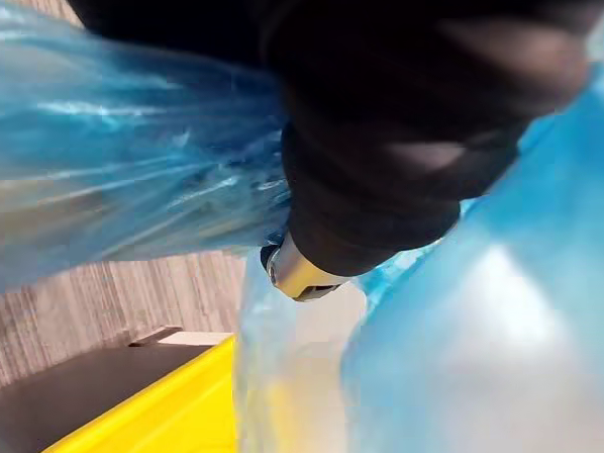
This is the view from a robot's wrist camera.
[request] So how far away from us is pixel (x=373, y=138) in this picture? [millimetres] No need to be exact.
[reply] 67
[request] How far are pixel (x=42, y=242) and pixel (x=360, y=174) from each other? [millimetres] No need to be exact.
[reply] 143
[request] Let me know the depth of pixel (x=42, y=242). [millimetres] No need to be exact.
[reply] 135
[request] i need the depth for pixel (x=360, y=174)
[millimetres] No need to be exact.
[reply] 75
